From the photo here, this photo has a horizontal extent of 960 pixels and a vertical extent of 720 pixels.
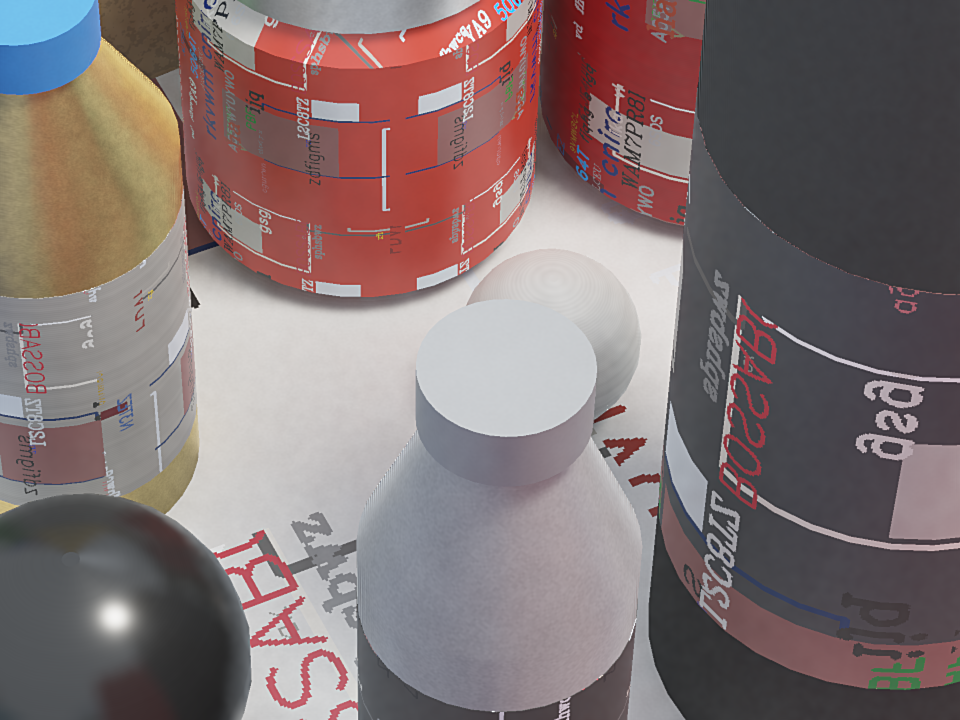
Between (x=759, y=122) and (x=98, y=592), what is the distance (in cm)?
16.2

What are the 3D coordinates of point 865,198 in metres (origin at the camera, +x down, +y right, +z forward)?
(-0.027, 0.064, 0.575)

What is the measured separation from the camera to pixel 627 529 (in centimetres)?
60.2

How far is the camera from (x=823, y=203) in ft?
1.908

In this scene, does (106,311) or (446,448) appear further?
(106,311)

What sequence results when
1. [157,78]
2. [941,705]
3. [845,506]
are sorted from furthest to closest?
[157,78] > [941,705] > [845,506]

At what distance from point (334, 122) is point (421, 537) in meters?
0.175

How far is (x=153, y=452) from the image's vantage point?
2.398ft

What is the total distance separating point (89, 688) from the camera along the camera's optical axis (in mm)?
650

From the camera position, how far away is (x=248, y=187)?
0.768 m

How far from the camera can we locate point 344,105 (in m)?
0.738

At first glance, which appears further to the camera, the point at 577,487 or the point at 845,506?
the point at 845,506

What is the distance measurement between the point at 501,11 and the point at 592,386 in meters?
0.187

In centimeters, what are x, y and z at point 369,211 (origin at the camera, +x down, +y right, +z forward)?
(-3.3, -2.4, 76.3)

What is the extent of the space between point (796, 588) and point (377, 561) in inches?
3.86

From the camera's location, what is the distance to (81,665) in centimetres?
65.0

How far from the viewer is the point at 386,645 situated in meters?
0.605
